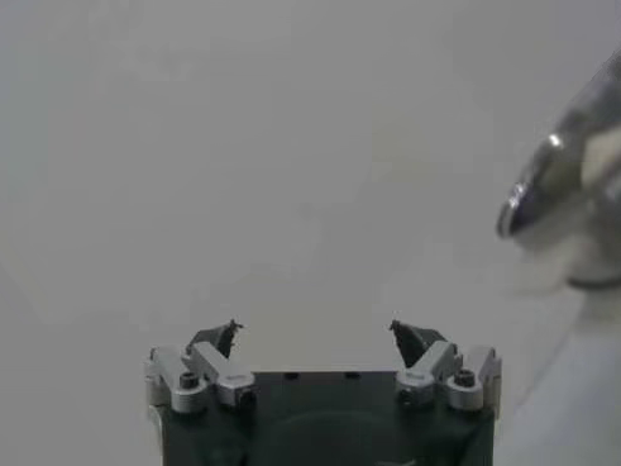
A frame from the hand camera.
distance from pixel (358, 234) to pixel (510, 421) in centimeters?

34.8

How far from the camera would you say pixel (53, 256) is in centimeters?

63.6

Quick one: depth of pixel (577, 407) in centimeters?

51.3

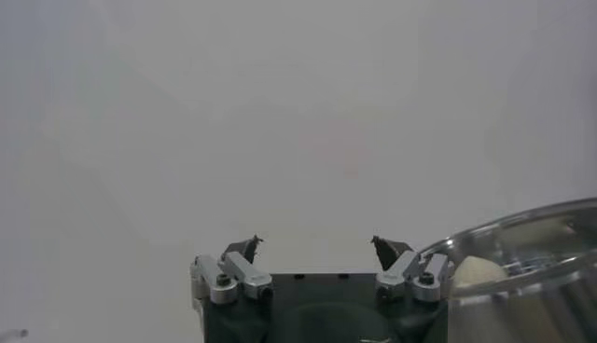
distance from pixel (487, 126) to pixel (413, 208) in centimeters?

29.1

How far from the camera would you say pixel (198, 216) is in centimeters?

64.3

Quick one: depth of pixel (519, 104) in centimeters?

78.2

